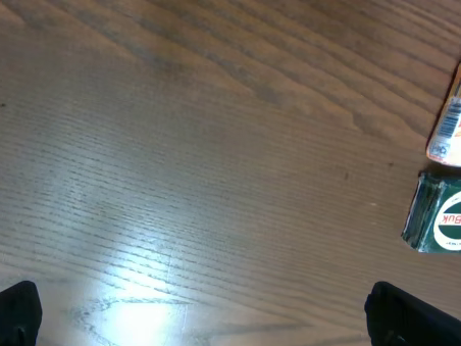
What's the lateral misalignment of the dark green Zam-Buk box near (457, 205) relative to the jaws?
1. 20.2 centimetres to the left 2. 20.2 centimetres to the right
2
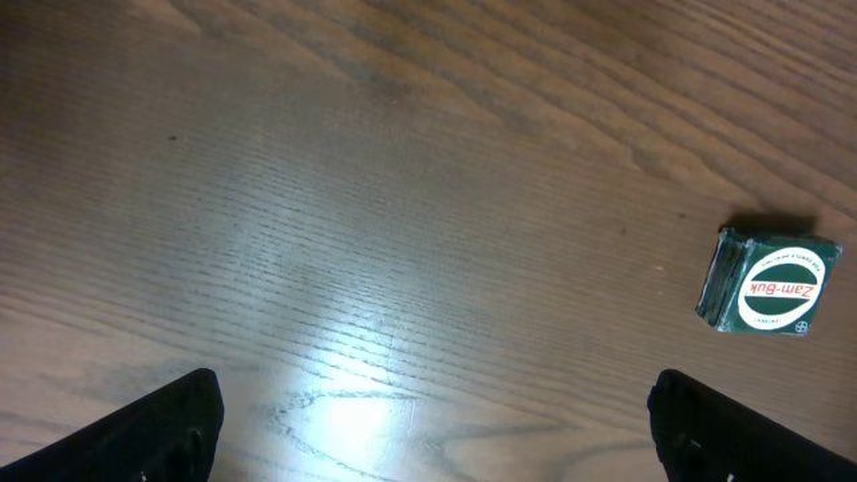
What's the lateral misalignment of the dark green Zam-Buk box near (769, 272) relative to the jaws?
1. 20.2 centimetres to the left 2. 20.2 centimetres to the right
2
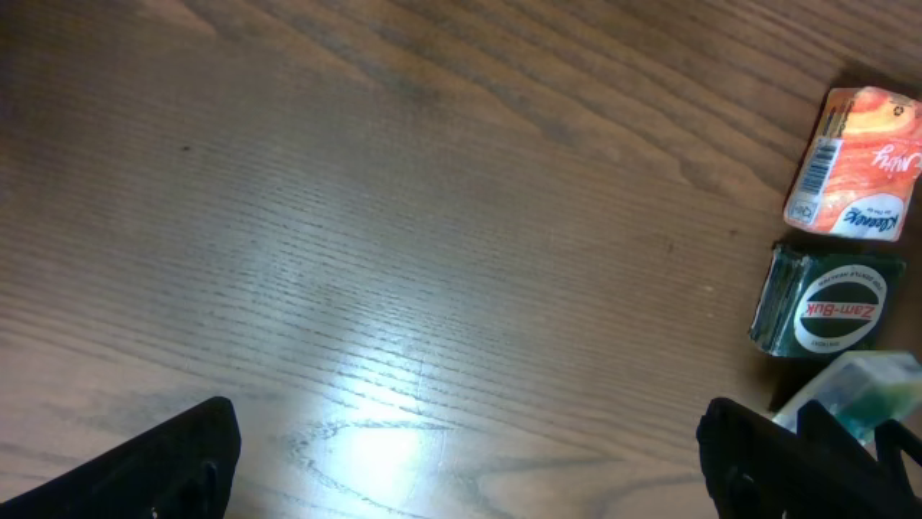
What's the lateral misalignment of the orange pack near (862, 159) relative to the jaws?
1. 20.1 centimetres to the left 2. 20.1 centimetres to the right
2
